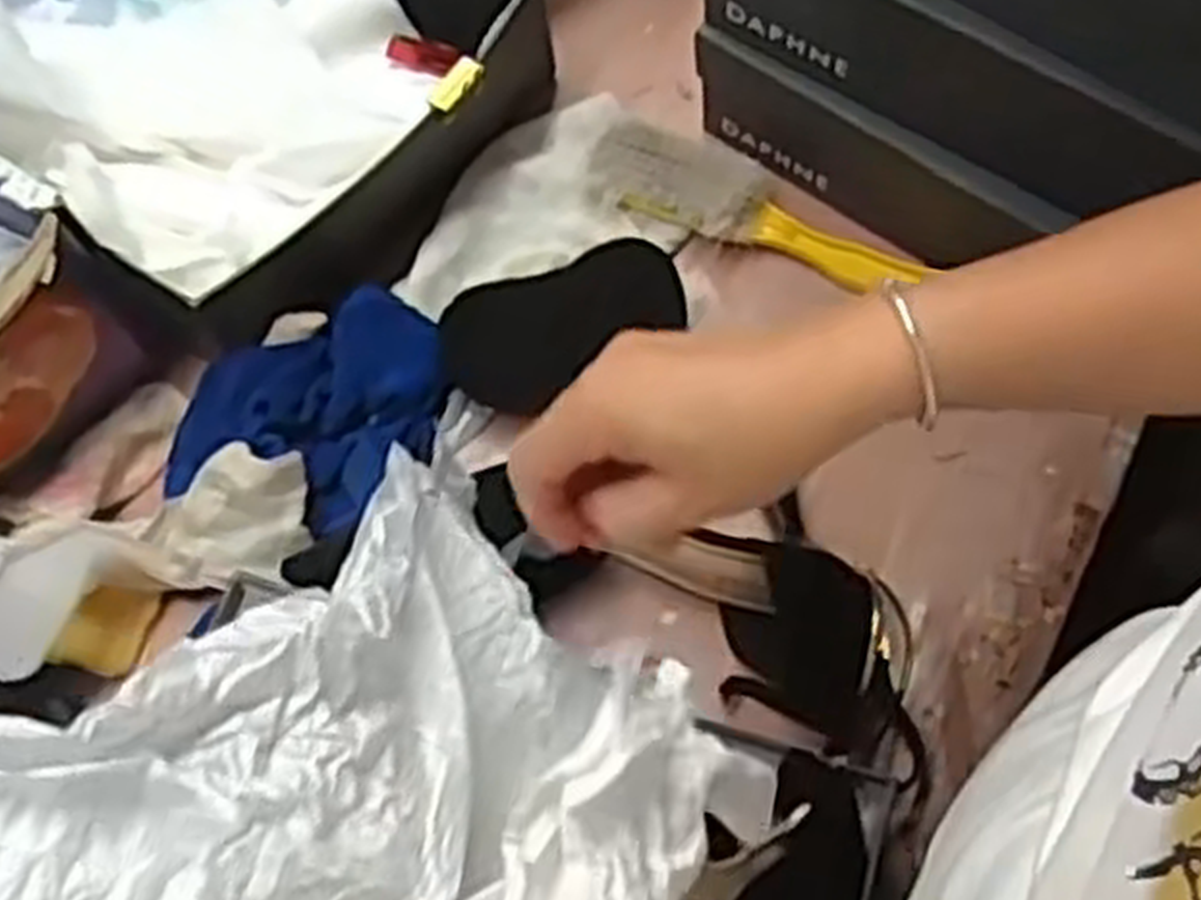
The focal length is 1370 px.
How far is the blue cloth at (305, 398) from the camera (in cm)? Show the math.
Edges: (185, 414), (443, 414)
True size ≈ 13.0 cm
Size in the image = 443 - 185 = 258 px
Distance from the camera = focal length * true size / size in the image = 1370 * 13.0 / 258 = 69.0 cm
